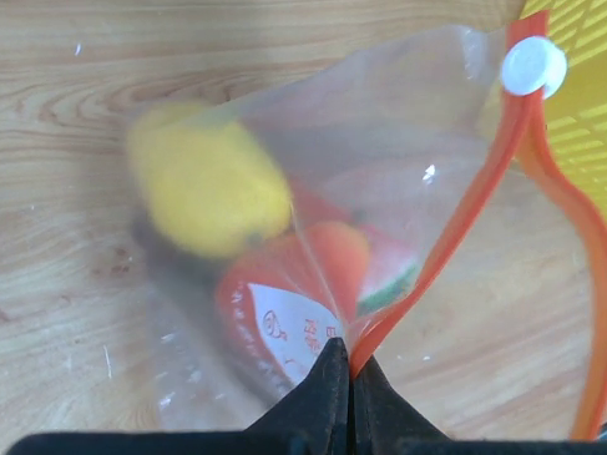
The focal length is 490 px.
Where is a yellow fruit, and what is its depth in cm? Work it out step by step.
Location: (216, 192)
Edge pixels: (172, 103), (242, 249)
Apparent size = sqrt((242 - 172)^2 + (249 - 103)^2) = 162 px
Physical size ≈ 10.8 cm
Distance = focal length * physical size / apparent size = 490 * 10.8 / 162 = 32.7 cm
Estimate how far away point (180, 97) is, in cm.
32.7
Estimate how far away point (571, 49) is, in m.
0.315
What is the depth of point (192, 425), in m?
0.341
